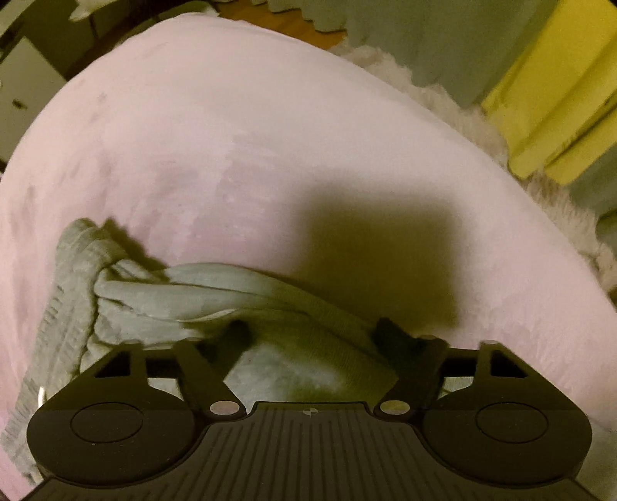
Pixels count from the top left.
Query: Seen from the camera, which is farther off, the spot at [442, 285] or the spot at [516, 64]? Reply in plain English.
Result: The spot at [516, 64], I'd say.
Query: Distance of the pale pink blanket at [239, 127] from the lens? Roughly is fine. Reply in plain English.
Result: Roughly 18 cm.
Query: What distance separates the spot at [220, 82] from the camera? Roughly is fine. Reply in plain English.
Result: Its depth is about 19 cm.
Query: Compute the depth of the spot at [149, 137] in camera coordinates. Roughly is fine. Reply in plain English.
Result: Looks like 19 cm.
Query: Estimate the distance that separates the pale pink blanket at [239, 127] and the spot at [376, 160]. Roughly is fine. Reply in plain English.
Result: Roughly 10 cm in a straight line.
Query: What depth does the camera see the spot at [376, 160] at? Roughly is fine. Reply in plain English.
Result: Close to 18 cm.
